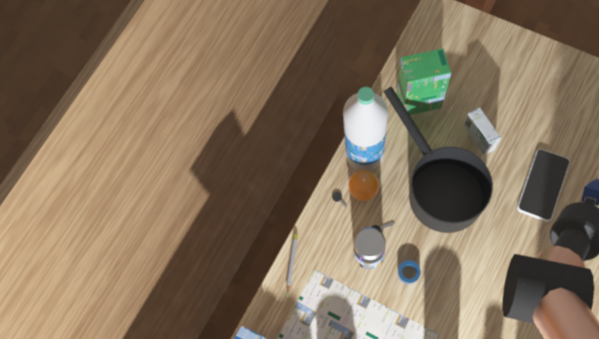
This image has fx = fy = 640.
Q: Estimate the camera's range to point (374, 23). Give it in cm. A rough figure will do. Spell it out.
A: Two hundred fifty-nine centimetres.
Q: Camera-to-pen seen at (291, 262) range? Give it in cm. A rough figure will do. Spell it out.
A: One hundred forty-one centimetres.
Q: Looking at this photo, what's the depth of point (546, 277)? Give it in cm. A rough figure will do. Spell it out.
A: Ninety centimetres.
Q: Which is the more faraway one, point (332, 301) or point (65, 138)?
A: Point (332, 301).
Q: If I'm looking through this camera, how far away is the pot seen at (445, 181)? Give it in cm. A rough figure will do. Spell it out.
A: One hundred forty-four centimetres.
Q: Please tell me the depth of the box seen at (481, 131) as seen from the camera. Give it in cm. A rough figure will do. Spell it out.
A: One hundred forty centimetres.
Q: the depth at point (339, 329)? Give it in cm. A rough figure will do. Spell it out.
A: One hundred thirty-six centimetres.
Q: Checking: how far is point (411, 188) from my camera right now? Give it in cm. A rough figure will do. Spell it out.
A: One hundred thirty-five centimetres.
